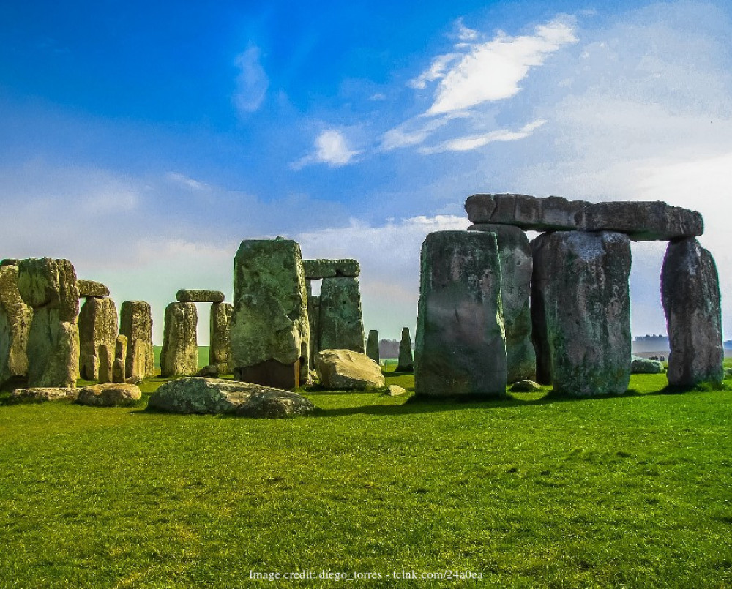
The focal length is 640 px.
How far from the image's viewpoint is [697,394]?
1033 cm

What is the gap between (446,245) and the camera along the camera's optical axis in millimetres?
9797

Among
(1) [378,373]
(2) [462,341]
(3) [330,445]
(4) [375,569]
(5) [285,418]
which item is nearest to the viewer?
(4) [375,569]

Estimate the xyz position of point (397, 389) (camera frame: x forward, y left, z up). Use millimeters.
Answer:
(11609, -574, -1716)

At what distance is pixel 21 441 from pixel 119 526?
3.16m

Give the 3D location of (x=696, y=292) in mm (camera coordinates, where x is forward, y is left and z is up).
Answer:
(11359, -5833, 39)

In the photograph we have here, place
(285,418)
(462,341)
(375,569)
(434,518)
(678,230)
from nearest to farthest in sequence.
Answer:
(375,569), (434,518), (285,418), (462,341), (678,230)

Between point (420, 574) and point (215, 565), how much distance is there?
1121 mm

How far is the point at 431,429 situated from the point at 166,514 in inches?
133

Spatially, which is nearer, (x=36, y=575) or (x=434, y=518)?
(x=36, y=575)

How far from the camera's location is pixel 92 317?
709 inches

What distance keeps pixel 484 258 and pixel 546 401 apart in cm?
232

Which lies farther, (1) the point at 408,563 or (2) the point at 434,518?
(2) the point at 434,518

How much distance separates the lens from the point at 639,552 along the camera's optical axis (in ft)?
11.7

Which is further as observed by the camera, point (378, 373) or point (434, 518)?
point (378, 373)

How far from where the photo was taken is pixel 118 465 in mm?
5441

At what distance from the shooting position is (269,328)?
11750 mm

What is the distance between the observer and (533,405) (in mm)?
8914

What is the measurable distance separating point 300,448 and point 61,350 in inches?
280

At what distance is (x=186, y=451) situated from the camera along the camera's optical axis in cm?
592

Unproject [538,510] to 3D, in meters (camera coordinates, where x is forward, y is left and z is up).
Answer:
(4.21, -1.13, -1.41)

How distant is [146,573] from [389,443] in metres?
3.08

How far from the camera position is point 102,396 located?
9766 mm
